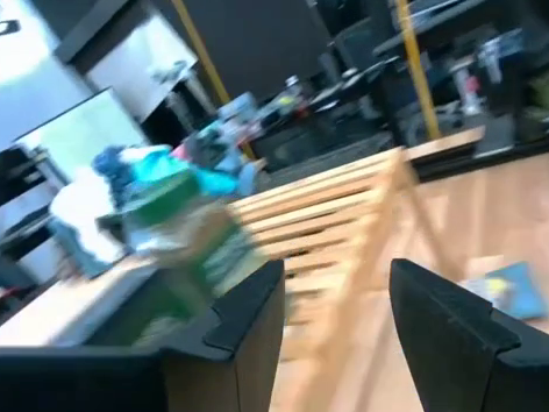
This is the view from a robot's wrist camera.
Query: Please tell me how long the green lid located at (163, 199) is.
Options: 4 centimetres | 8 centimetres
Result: 4 centimetres
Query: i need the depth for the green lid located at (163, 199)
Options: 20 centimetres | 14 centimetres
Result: 20 centimetres
